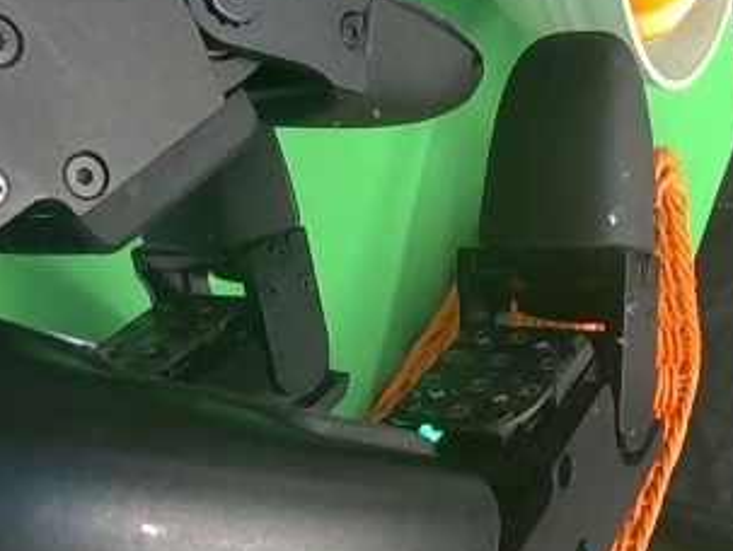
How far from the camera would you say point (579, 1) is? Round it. about 32 cm
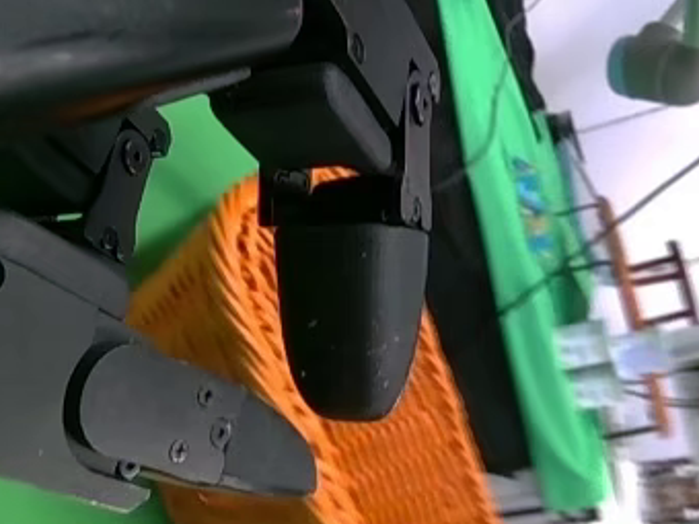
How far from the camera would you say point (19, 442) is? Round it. about 9 cm
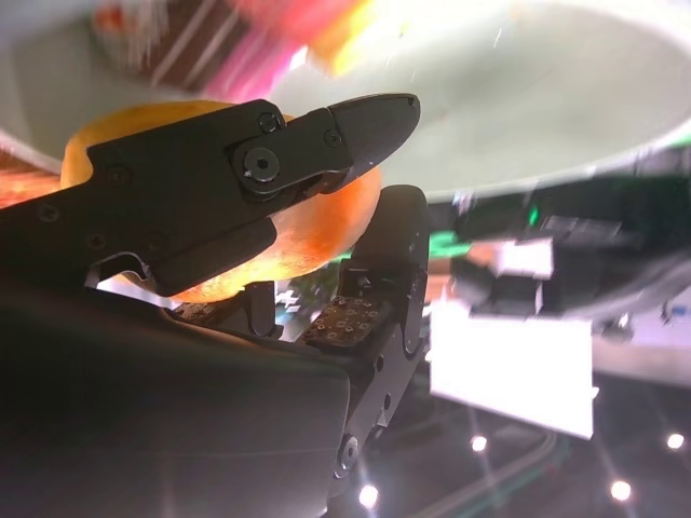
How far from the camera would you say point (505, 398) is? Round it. about 228 cm
